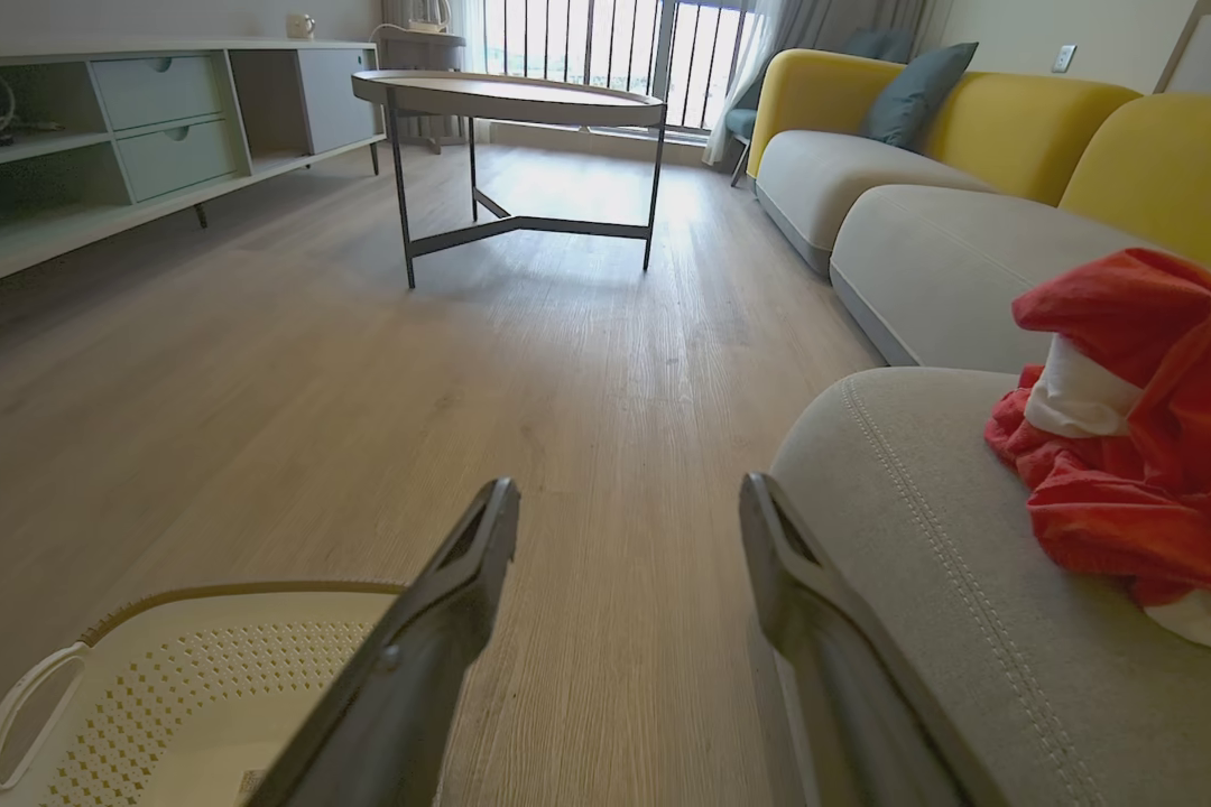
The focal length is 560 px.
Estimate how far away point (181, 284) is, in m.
1.397
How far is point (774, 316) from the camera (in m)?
1.496
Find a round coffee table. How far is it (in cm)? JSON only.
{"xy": [507, 94], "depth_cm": 127.8}
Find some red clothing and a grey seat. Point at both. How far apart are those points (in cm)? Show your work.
Red clothing: pixel (1174, 447), depth ≈ 26.1 cm
Grey seat: pixel (951, 582), depth ≈ 31.9 cm
Difference across the image ≈ 11.4 cm
Depth difference = 31.9 - 26.1 = 5.8 cm
Total distance = √(difference across the image² + depth difference²) = √(11.4² + 5.8²) = 12.8 cm
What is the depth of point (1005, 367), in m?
0.834
